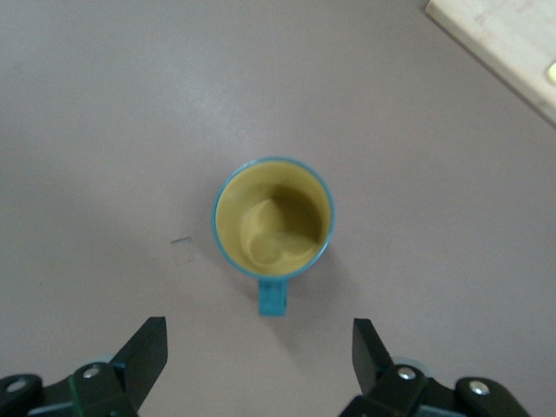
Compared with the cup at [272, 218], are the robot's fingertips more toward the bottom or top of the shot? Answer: Bottom
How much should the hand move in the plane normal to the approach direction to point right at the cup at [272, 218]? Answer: Right by 0.2 centimeters; up by 4.4 centimeters
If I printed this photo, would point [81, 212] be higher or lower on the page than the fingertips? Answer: Higher
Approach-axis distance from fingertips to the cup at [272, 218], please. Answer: ~14.8 centimeters
